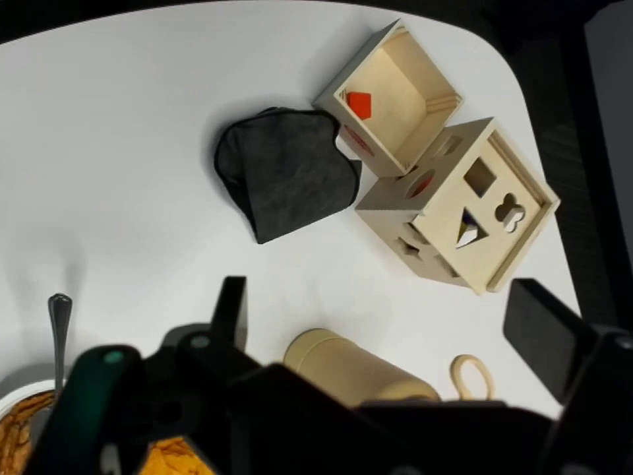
From where the picture was taken, the table at column 88, row 152 is about 487 millimeters away.
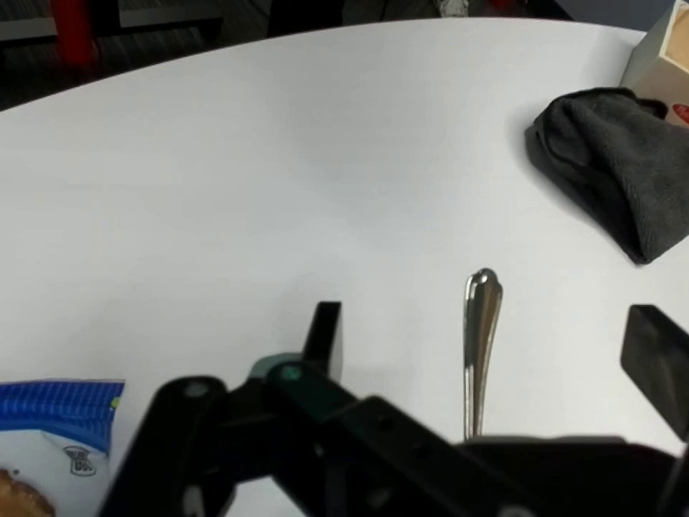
From where the picture was taken, pixel column 234, row 246 is about 293 millimeters away.
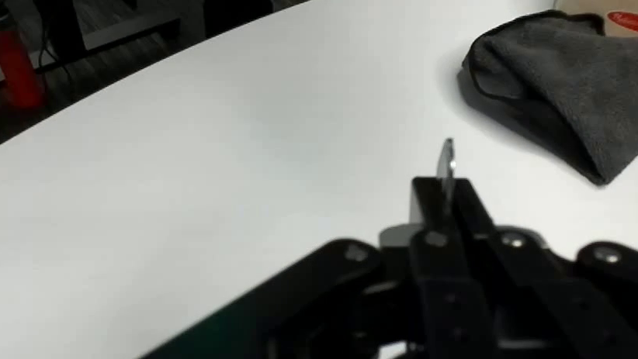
From where the picture was taken, pixel column 177, row 181 is about 358 millimeters away.
